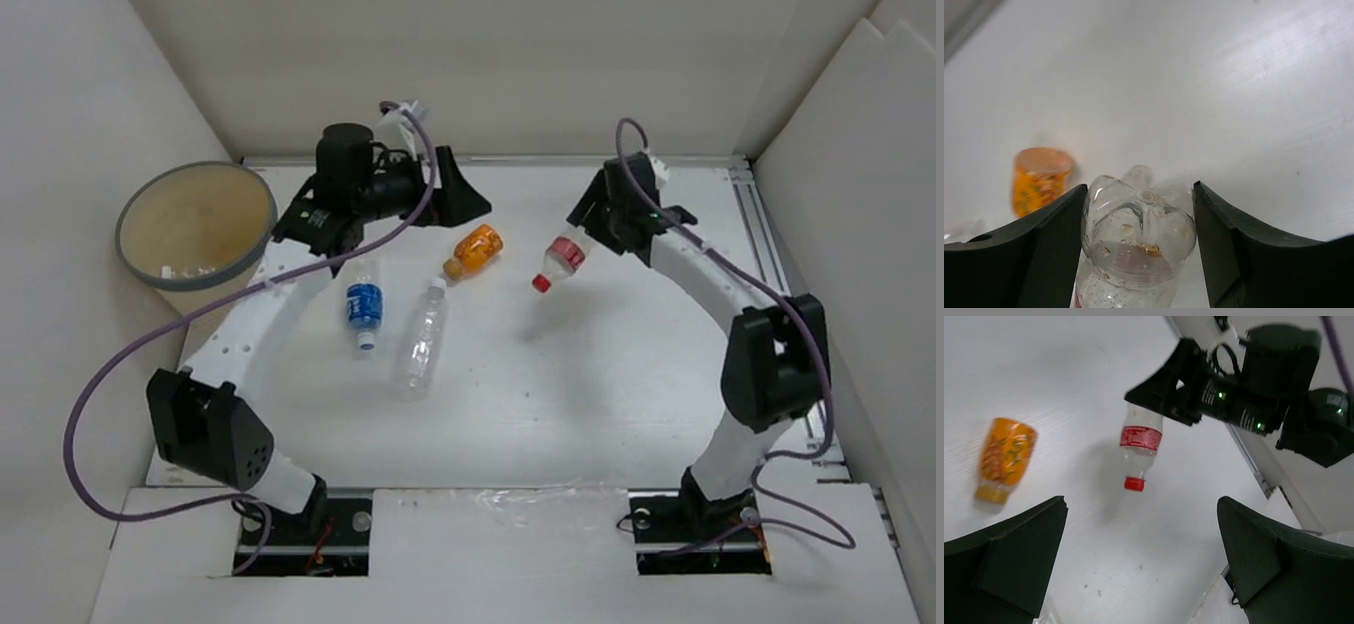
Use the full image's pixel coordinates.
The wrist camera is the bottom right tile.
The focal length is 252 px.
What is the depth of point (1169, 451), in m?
0.59
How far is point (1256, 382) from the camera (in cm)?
26.8
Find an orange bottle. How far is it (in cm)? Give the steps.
Position in the image: (1005, 458)
Opposite edges: (990, 502), (1017, 420)
Size in pixels = √((1017 - 990)² + (502 - 420)²) = 86 px
True size ≈ 11.6 cm
Depth = focal length × true size / size in pixels = 252 × 11.6 / 86 = 34.0 cm
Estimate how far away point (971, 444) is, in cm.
36.4
